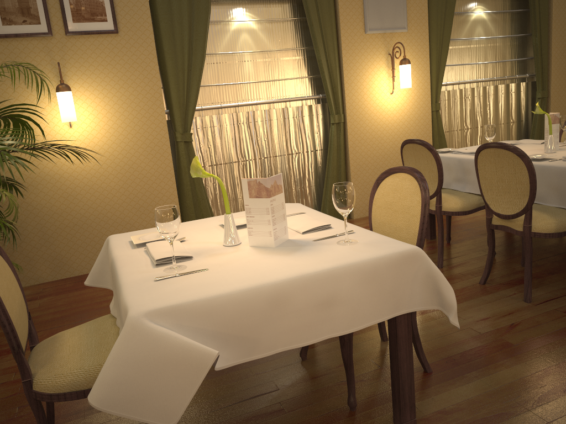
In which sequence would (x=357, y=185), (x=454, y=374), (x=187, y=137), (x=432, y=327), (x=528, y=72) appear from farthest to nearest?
(x=528, y=72) > (x=357, y=185) > (x=187, y=137) > (x=432, y=327) > (x=454, y=374)

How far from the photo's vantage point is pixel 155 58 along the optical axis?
428cm

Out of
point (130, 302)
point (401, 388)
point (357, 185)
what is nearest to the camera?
point (130, 302)

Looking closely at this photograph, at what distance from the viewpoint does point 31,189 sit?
160 inches

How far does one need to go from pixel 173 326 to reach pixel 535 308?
226cm

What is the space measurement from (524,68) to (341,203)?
555 centimetres

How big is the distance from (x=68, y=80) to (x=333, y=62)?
8.18 feet

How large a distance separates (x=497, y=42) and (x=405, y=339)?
5309 millimetres

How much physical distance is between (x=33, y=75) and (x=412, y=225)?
10.9 feet

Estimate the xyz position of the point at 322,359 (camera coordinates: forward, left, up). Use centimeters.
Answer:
(251, -20, -76)

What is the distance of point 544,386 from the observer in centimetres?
211

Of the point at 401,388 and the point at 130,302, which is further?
the point at 401,388

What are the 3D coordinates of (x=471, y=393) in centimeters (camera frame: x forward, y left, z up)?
(211, -81, -78)

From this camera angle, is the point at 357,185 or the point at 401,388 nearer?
the point at 401,388

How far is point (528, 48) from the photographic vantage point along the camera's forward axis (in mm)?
6177

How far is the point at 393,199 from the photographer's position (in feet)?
7.62

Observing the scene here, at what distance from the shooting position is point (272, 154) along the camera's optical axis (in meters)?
5.03

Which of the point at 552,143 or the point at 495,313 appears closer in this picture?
the point at 495,313

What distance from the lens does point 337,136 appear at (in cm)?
513

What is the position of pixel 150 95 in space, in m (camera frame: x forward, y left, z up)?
(4.31, 1.17, 1.03)

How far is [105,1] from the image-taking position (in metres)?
4.04

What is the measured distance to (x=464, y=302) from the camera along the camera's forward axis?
300cm

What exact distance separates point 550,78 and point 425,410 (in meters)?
5.51
